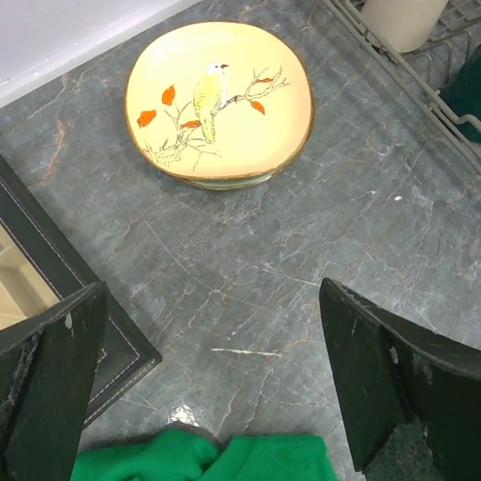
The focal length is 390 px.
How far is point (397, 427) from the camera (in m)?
0.086
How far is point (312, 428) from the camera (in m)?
0.362
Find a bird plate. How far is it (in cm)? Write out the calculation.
Pixel: (219, 99)
Edge pixels: (127, 115), (309, 90)
Size in the image = √((309 − 127)² + (115 − 90)²) = 184 px
Actual size ≈ 19.7 cm
Depth = focal length × actual size ÷ size in the image = 390 × 19.7 ÷ 184 = 41.8 cm
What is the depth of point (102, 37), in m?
0.484
